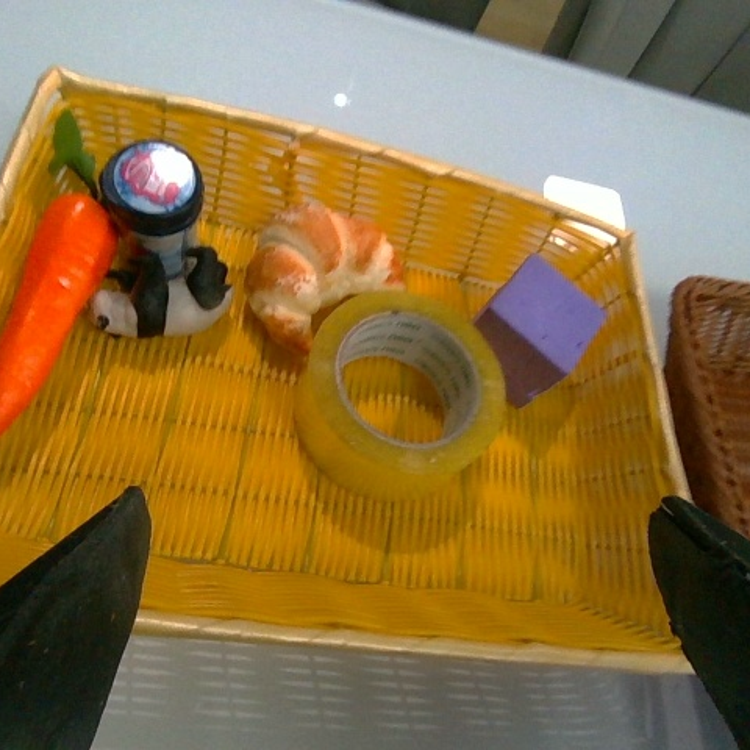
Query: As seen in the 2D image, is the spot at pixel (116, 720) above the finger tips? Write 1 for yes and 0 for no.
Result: 0
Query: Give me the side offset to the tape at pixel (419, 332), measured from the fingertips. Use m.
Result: right: 0.038
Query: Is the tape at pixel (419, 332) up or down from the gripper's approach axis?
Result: down
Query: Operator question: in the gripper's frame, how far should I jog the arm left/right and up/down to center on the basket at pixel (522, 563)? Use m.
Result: right: 0.095 and down: 0.189
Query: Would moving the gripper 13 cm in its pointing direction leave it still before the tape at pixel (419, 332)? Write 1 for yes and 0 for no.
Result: 1
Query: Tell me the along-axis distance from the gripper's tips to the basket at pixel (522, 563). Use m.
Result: 0.171
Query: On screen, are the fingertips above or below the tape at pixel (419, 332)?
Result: below
